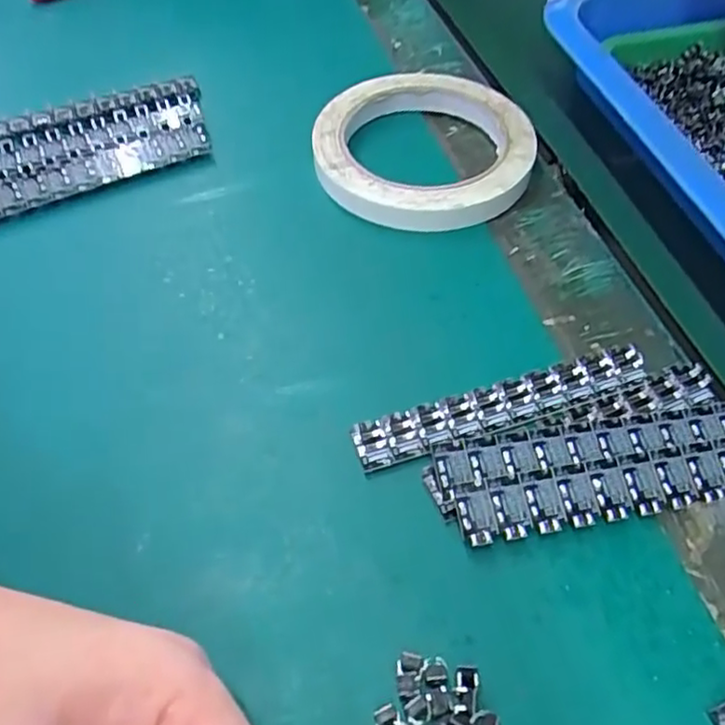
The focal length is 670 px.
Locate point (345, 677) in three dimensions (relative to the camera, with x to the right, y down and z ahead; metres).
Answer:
(-0.005, 0.089, 0.188)

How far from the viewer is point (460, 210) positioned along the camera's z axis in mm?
290

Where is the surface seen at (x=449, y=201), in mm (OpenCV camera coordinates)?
(38, -70, 290)

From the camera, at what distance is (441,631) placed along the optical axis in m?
0.195

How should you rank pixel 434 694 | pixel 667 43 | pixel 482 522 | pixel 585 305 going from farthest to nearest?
pixel 667 43
pixel 585 305
pixel 482 522
pixel 434 694

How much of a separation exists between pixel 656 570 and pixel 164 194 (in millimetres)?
254

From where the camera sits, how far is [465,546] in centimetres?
20.9

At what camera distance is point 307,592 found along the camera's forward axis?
0.203 m

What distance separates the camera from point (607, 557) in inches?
8.10

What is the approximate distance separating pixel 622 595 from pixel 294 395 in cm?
12.5

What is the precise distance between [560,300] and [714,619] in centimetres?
12.8

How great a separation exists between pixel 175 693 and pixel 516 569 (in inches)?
4.29

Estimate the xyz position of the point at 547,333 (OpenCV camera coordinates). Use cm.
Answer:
(7.3, -1.2, 26.3)

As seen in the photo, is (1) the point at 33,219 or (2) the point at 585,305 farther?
(1) the point at 33,219

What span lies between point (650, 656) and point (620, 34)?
12.28 inches

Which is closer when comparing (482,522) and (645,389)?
(482,522)

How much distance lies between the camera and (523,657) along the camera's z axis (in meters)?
0.188

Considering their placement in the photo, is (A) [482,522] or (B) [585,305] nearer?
(A) [482,522]

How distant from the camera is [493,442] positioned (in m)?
0.219

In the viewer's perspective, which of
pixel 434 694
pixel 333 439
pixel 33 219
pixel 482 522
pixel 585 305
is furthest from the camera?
pixel 33 219

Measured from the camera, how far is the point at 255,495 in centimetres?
22.2

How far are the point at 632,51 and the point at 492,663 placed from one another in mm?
318

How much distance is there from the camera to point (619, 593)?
0.656 ft
